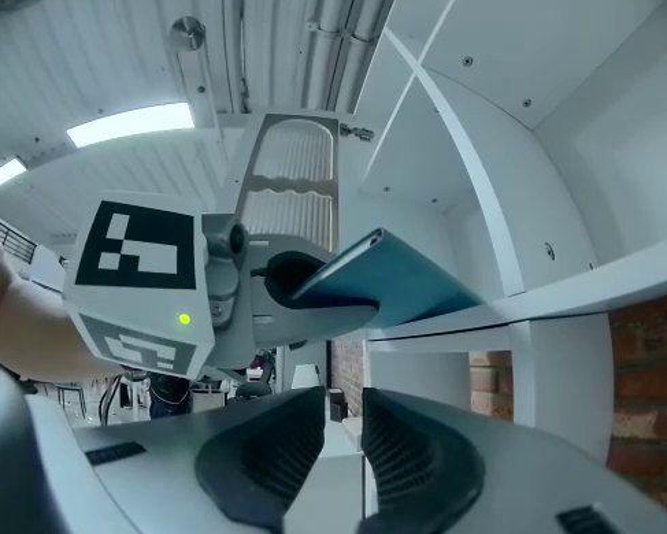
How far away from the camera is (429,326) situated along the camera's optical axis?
0.181 metres

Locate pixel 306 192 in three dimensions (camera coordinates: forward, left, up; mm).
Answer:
(448, 61, 164)

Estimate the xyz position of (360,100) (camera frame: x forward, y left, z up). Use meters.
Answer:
(0.525, -0.072, 0.487)

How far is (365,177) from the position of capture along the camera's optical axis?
0.421 meters

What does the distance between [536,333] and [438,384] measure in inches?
12.20

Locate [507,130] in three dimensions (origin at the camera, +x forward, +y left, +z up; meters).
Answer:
(0.184, -0.206, 0.173)

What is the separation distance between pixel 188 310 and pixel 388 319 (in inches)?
7.09

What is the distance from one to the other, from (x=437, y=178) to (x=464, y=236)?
14.6 cm

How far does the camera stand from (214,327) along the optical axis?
10.6cm

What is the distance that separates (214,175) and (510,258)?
8.398ft

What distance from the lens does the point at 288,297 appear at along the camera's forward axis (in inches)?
5.62

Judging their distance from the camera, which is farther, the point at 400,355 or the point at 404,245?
the point at 400,355

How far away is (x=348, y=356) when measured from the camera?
1.542 m

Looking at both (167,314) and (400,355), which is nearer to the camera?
(167,314)

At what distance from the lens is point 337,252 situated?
1.296ft

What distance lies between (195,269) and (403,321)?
202 millimetres

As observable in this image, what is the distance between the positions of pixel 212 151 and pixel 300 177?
188.0 centimetres

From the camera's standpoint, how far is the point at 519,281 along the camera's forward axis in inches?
3.77

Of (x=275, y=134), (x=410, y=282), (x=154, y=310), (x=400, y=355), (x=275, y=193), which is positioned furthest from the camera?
(x=275, y=134)

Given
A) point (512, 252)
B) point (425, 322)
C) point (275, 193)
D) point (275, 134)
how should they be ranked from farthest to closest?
point (275, 134)
point (275, 193)
point (425, 322)
point (512, 252)

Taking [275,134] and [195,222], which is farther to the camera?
[275,134]

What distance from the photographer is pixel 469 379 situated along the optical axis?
33.7cm

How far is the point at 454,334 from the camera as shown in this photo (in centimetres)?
14.7
